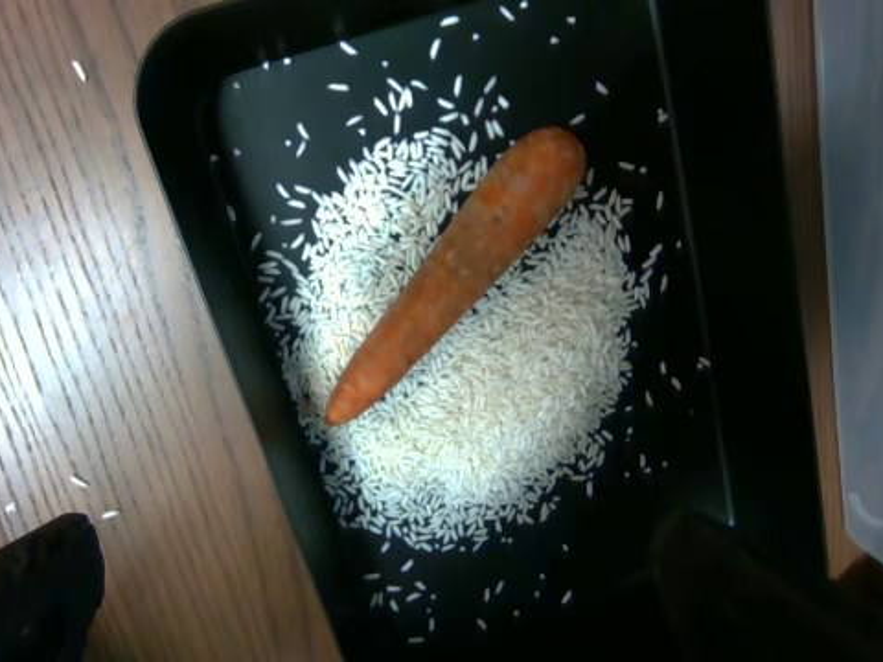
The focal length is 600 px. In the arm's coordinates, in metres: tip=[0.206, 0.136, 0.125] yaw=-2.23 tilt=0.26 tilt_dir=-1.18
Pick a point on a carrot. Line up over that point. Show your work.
Carrot: pixel (523, 194)
Spot straight below the gripper: (324, 340)
Gap right in the picture ≈ 0.063 m
Gap up in the picture ≈ 0.054 m
Picture right, in the arm's axes = (cos(yaw), sin(yaw)) = (cos(-2.23), sin(-2.23)) = (-0.612, -0.790)
Picture up, in the arm's axes = (-sin(yaw), cos(yaw)) = (0.790, -0.612)
Move = gap right × picture right + gap up × picture up = 0.063 × (-0.612, -0.790) + 0.054 × (0.790, -0.612) = (0.004, -0.083) m
Target = tip + move = (0.206, 0.136) + (0.004, -0.083) = (0.210, 0.053) m
Length of the move = √(0.004² + (-0.083)²) = 0.083 m
Already lined up (within 0.02 m)? 0.083 ≥ 0.02, so no
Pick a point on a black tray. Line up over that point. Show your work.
Black tray: pixel (674, 52)
Spot straight below the gripper: (324, 340)
Gap right in the picture ≈ 0.124 m
Gap up in the picture ≈ 0.104 m
Picture right, in the arm's axes = (cos(yaw), sin(yaw)) = (cos(-2.23), sin(-2.23)) = (-0.612, -0.790)
Picture up, in the arm's axes = (-sin(yaw), cos(yaw)) = (0.790, -0.612)
Move = gap right × picture right + gap up × picture up = 0.124 × (-0.612, -0.790) + 0.104 × (0.790, -0.612) = (0.006, -0.162) m
Target = tip + move = (0.206, 0.136) + (0.006, -0.162) = (0.212, -0.026) m
Length of the move = √(0.006² + (-0.162)²) = 0.162 m
Already lined up (within 0.02 m)? 0.162 ≥ 0.02, so no
